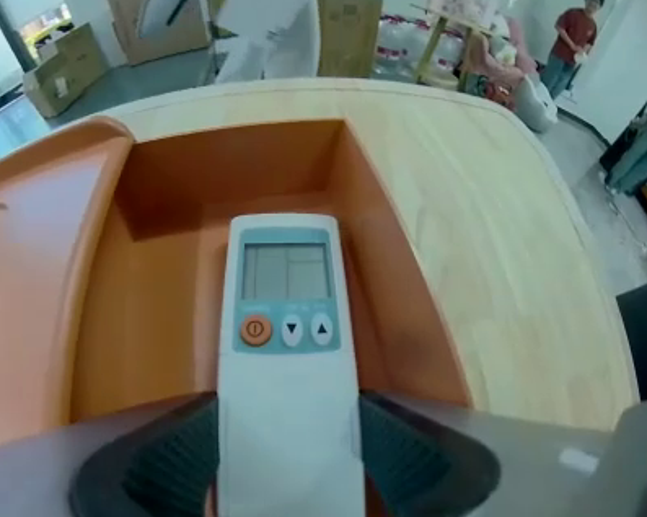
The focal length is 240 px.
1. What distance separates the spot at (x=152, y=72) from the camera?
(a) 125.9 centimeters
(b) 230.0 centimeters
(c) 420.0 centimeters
(a)
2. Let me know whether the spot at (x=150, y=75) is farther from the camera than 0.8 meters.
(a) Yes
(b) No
(a)
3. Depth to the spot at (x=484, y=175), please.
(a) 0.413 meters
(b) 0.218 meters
(b)
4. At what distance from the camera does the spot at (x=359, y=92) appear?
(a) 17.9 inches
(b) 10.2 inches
(b)
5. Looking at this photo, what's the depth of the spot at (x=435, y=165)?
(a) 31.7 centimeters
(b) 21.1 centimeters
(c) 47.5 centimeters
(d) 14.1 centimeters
(b)
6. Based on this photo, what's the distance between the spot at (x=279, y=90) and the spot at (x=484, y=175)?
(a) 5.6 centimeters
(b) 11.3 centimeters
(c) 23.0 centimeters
(c)
